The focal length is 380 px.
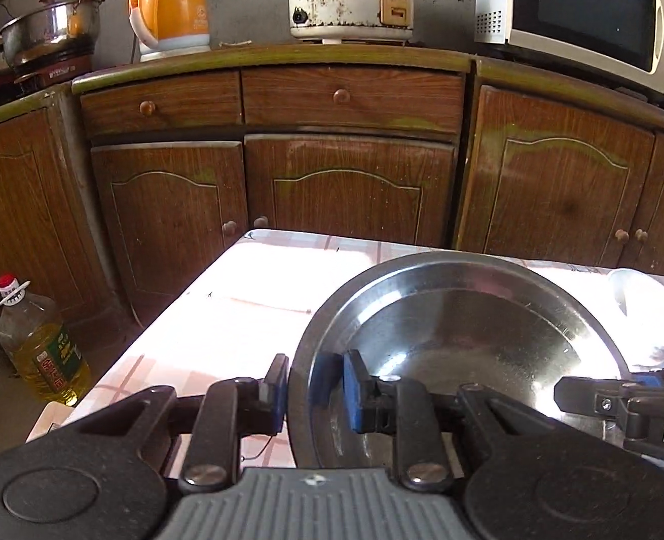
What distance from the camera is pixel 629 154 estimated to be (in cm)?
50.9

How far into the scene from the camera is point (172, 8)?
599 mm

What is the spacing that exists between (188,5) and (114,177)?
40.8cm

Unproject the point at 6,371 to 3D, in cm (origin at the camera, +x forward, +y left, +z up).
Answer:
(74.3, 91.3, -28.3)

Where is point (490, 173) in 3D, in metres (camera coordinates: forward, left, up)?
(0.592, -0.270, 0.165)

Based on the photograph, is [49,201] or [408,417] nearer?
[408,417]

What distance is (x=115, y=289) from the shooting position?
87.0cm

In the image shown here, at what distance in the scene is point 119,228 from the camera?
0.770 metres

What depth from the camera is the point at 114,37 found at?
82.7 cm

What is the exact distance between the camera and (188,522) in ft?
0.147

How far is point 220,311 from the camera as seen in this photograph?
1.226ft

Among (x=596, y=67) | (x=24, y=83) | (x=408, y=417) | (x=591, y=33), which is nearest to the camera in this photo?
(x=408, y=417)

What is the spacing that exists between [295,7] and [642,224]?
2.724 ft

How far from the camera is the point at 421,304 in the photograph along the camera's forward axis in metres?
0.191

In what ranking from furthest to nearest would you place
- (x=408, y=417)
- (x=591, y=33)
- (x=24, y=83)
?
(x=24, y=83), (x=591, y=33), (x=408, y=417)

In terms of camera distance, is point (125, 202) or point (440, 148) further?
point (125, 202)

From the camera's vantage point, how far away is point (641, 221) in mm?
570

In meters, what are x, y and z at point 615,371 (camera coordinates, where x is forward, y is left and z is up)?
(0.142, -0.139, -0.048)

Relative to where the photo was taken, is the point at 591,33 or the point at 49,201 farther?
the point at 49,201

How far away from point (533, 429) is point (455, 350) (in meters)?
0.121

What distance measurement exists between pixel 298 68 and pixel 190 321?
0.431 meters

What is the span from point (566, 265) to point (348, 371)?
1.550 ft

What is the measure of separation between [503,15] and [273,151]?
50.0 centimetres
